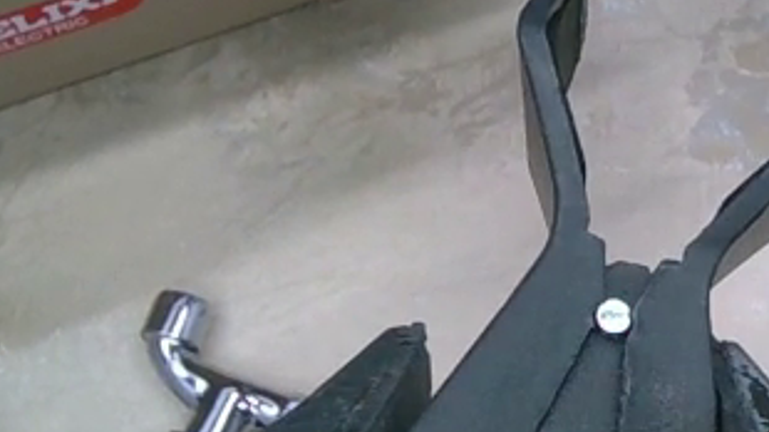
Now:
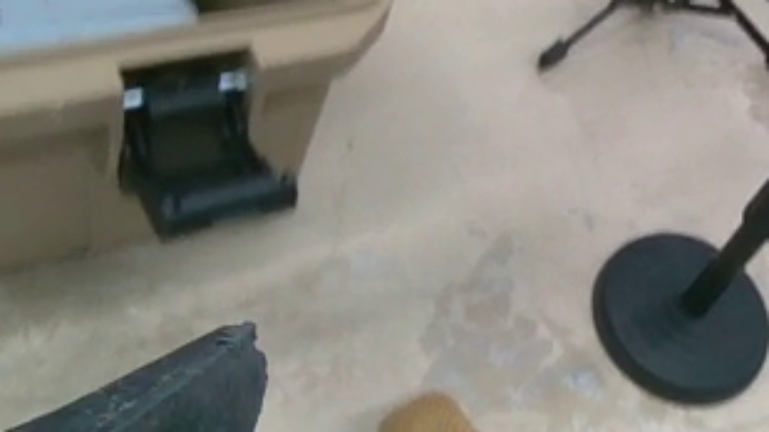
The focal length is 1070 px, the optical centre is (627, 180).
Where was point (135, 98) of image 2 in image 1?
out of view
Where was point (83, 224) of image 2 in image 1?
out of view
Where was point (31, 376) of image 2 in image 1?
[275, 139]
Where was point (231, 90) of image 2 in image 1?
out of view
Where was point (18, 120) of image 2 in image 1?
out of view
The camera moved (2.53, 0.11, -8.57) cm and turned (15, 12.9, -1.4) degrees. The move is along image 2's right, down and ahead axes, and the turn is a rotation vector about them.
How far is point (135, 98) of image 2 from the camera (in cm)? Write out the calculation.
Same point in image 1: out of view, so can't triangulate
Estimated depth ≈ 39.9 cm
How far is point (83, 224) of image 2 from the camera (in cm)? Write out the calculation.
Same point in image 1: out of view, so can't triangulate
Estimated depth ≈ 48.9 cm
